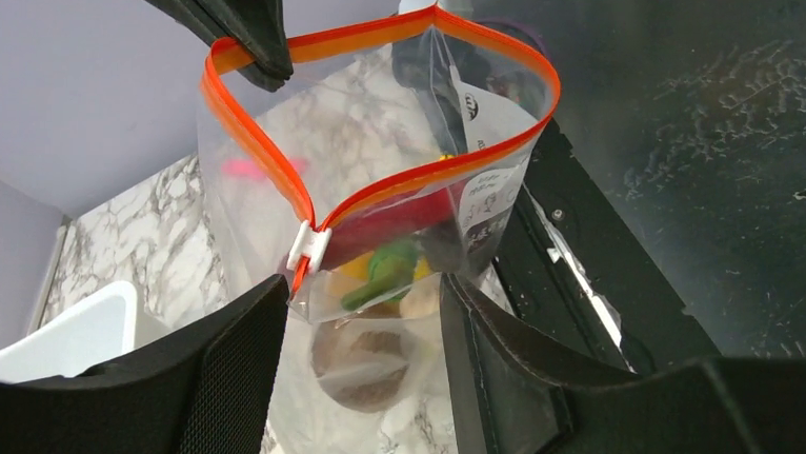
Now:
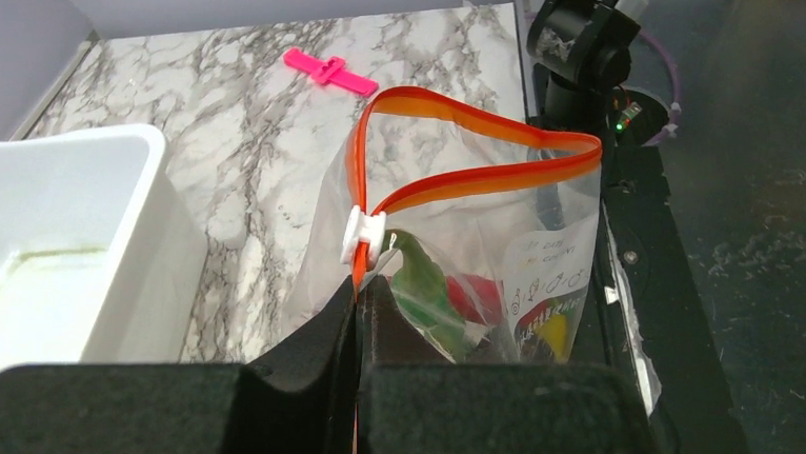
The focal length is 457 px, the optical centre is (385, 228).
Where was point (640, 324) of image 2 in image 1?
[585, 269]
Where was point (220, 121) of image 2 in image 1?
[190, 247]
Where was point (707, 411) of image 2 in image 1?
[665, 319]
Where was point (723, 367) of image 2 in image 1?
[665, 275]
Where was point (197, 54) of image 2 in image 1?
[153, 198]
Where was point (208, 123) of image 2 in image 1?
[181, 253]
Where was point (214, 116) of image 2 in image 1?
[183, 244]
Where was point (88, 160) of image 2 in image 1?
[85, 330]
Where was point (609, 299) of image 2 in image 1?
[554, 258]
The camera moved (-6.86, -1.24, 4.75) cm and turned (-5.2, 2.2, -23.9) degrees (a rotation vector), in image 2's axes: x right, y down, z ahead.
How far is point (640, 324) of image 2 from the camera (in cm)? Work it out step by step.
In image 1: (585, 269)
Lens distortion: small
Without the rotation = (585, 269) rotated by (5.2, -2.2, 23.9) degrees = (538, 300)
Parallax in x = 538 - 640 = -102 px
Pixels from centre = 538 - 385 = 153 px
Depth = (focal length · move right - pixels from centre · move ahead) / parallax = (457 · (-6.86) - 153 · 4.75) / (-102) = (-3135.02 - 726.75) / (-102) = -3861.77 / (-102) = 37.9 cm
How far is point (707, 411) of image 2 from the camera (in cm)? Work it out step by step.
In image 1: (665, 319)
Lens distortion: small
Without the rotation = (665, 319) rotated by (5.2, -2.2, 23.9) degrees = (586, 373)
Parallax in x = 586 - 707 = -121 px
Pixels from centre = 586 - 385 = 201 px
Depth = (focal length · move right - pixels from centre · move ahead) / parallax = (457 · (-6.86) - 201 · 4.75) / (-121) = (-3135.02 - 954.75) / (-121) = -4089.77 / (-121) = 33.8 cm
